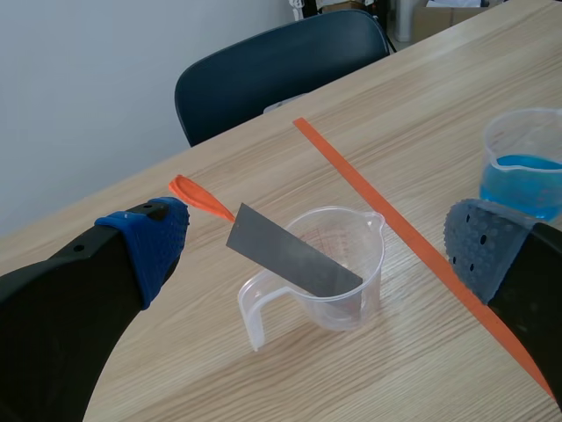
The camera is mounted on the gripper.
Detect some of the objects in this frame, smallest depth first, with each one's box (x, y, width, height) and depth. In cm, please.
- orange plastic spoon: [169, 175, 66, 48]; 27.2 cm
- gray metal plate: [227, 204, 136, 93]; 28.2 cm
- clear plastic measuring cup: [480, 108, 82, 112]; 29.7 cm
- clear plastic measuring cup: [239, 207, 146, 144]; 32.6 cm
- orange tape strip: [293, 118, 259, 278]; 36.2 cm
- dark blue chair: [175, 10, 214, 136]; 69.1 cm
- cardboard box: [412, 0, 89, 42]; 219.7 cm

